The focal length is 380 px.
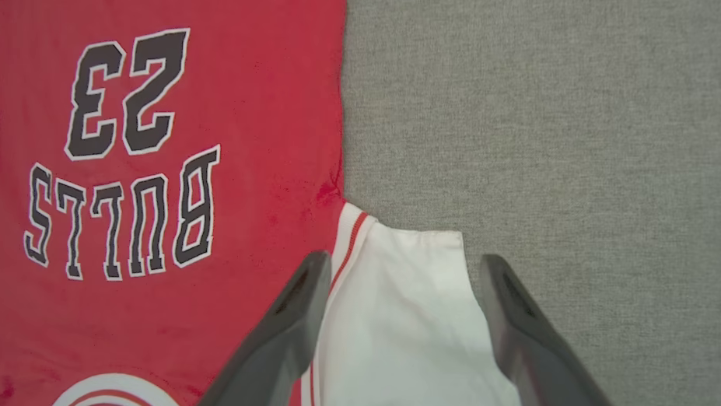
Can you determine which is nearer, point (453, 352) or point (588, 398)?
point (588, 398)

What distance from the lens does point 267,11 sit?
24.2cm

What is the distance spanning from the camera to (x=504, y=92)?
0.196m

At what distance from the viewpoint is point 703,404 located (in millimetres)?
151

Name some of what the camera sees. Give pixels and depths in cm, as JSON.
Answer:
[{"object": "white cloth", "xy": [402, 267], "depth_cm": 19.1}]

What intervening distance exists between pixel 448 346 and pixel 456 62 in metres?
0.149

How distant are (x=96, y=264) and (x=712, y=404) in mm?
344

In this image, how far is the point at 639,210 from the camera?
171 millimetres

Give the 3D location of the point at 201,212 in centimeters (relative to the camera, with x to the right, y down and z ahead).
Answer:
(-9.2, 0.6, 22.9)

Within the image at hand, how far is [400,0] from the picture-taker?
222 millimetres

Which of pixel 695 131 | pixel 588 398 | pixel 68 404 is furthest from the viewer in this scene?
pixel 68 404

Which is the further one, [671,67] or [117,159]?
[117,159]

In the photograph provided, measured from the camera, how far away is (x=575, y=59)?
190 millimetres

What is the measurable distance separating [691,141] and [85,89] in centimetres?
36.3

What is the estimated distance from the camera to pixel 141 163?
0.247 metres

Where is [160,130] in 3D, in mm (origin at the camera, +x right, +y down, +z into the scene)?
(-123, -45, 247)

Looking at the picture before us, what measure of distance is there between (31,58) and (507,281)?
0.368 m

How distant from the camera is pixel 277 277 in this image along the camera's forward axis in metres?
0.211
